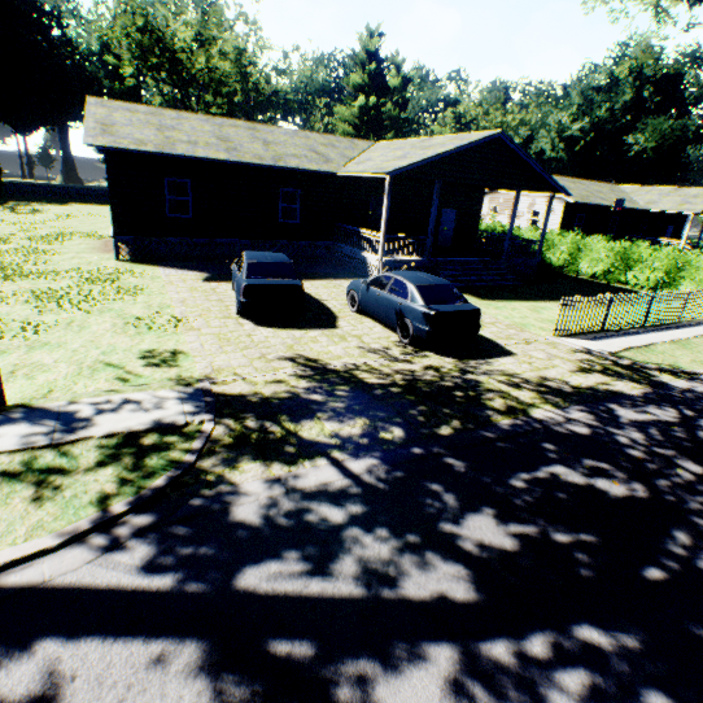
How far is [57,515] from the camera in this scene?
15.4 ft

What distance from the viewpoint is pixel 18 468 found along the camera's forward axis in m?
5.32

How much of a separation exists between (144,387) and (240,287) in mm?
4519

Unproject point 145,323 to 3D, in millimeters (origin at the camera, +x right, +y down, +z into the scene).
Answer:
(-5254, -739, 10708)

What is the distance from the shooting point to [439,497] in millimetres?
5542

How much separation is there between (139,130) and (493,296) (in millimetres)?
16467

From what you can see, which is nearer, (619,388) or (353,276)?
(619,388)

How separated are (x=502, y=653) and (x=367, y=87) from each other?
64.2m

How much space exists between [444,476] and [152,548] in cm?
372

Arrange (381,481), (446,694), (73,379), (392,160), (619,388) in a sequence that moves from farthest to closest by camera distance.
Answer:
(392,160), (619,388), (73,379), (381,481), (446,694)

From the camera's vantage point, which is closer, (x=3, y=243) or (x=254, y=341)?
(x=254, y=341)

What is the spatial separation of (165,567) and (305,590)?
4.69 ft

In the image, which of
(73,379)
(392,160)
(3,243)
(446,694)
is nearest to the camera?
(446,694)

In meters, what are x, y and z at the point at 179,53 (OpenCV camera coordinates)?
(-19.33, -33.61, 45.74)

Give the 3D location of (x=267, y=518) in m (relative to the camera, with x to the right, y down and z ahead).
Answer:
(-0.98, 1.95, 4.99)

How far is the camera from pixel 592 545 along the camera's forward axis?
4978 mm

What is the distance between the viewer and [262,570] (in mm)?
4340

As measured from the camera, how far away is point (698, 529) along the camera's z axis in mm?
5364

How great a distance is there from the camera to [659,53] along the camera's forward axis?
24119 millimetres

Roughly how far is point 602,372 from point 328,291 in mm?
9554

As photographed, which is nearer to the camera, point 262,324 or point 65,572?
point 65,572

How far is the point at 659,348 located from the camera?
12235mm

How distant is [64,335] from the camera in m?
9.71
